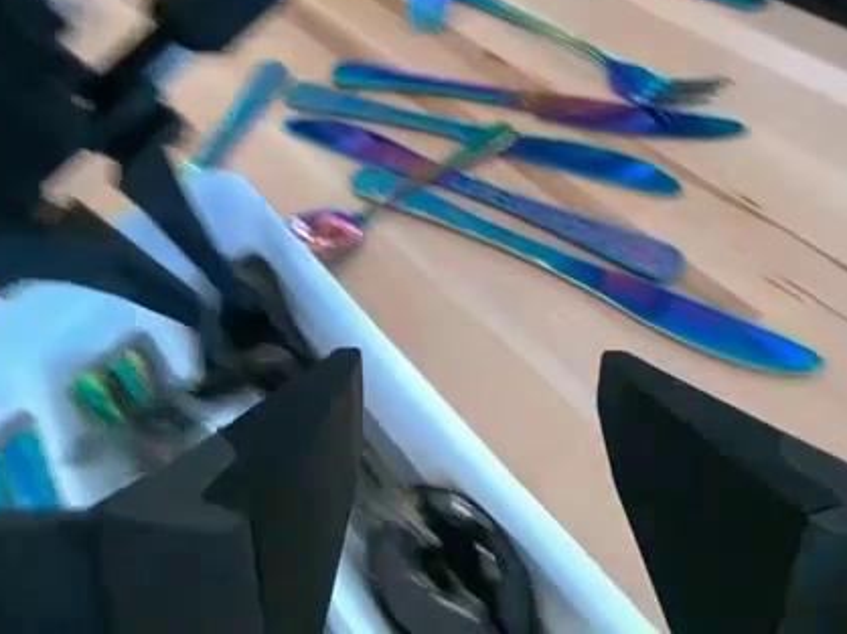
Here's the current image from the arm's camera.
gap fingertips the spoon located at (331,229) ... 22.2 cm
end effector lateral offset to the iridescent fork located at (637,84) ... Right 10.5 cm
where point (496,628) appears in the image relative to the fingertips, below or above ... Below
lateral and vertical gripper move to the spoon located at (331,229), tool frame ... Left 5.6 cm, then down 4.2 cm
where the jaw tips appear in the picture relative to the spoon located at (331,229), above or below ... Below
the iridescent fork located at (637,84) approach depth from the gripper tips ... 27.5 cm
